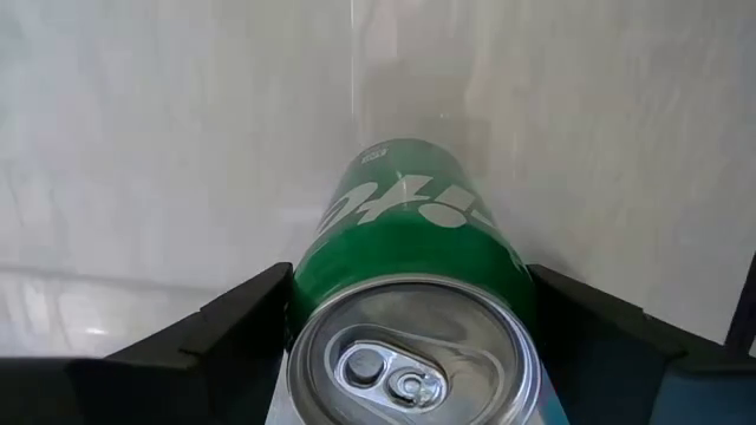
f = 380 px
Operator: How long is a straight line from the fingertips to the silver can at pixel x=414, y=352? Tell me briefly.
Robot: About 30 millimetres.
Operator: How far off is the green soda can at pixel x=414, y=302 from whoever took this picture? Tell me briefly.
Robot: The green soda can at pixel x=414, y=302 sits about 78 millimetres away.
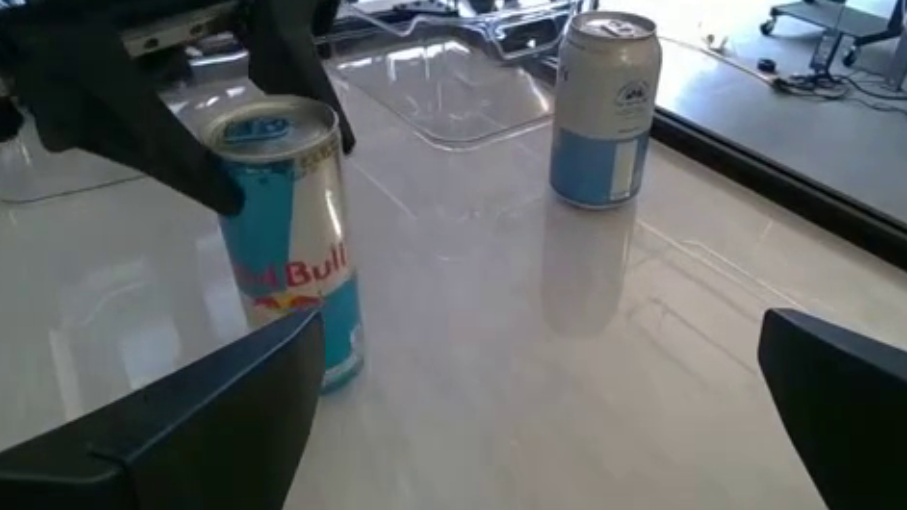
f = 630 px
Operator: How long is a straight line from the fingertips to the soda can at pixel x=609, y=51? Tell me briefly.
Robot: About 306 millimetres.
